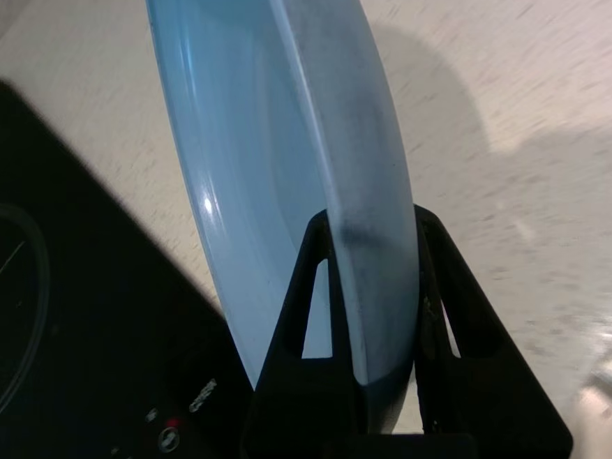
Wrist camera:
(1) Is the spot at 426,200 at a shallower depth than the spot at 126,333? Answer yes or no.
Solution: yes
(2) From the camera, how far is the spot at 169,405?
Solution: 10.6 in
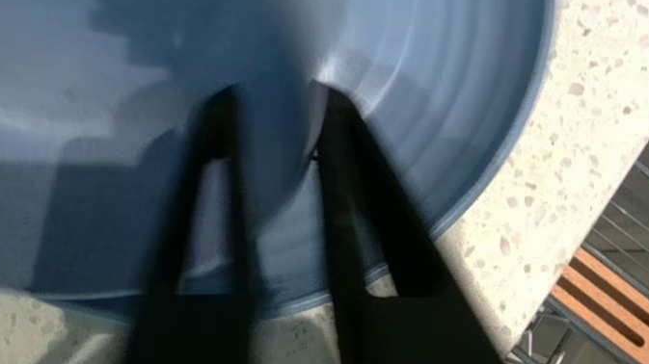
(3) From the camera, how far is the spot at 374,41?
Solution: 7.8 in
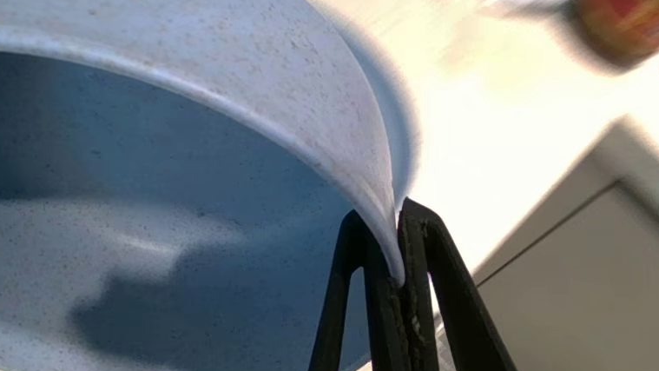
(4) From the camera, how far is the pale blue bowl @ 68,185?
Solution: 7.1 in
